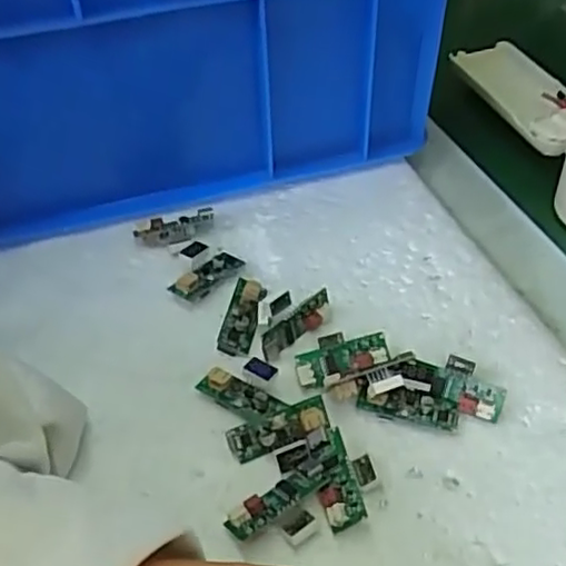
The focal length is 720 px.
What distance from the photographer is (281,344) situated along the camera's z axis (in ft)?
0.991

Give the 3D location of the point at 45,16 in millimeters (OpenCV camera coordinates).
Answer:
(-91, -101, 284)

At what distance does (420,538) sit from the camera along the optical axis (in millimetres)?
249

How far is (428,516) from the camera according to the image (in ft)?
0.835

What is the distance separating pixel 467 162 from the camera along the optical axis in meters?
0.409

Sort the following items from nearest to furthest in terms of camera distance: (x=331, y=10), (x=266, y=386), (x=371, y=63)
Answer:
(x=266, y=386) → (x=331, y=10) → (x=371, y=63)

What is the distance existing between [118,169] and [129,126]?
28 millimetres

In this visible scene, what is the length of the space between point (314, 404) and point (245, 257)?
0.095m

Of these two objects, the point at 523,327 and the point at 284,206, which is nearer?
the point at 523,327

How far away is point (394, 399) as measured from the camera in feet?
0.918

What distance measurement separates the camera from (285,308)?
0.308 m

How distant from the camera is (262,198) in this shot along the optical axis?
37.2cm

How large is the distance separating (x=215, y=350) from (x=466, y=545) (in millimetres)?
125

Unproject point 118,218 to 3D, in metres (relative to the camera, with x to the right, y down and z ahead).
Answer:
(-0.081, -0.031, 0.360)

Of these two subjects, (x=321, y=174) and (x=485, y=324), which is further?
(x=321, y=174)

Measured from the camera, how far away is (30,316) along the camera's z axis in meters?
0.325

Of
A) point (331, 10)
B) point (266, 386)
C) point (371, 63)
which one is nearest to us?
point (266, 386)

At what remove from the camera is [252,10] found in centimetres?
30.8

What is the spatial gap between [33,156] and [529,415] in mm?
250

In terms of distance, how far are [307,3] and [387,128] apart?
10.2 centimetres

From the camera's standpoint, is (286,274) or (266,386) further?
(286,274)

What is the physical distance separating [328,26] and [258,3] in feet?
0.141

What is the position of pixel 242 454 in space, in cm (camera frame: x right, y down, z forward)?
(-1.5, 6.5, 26.9)
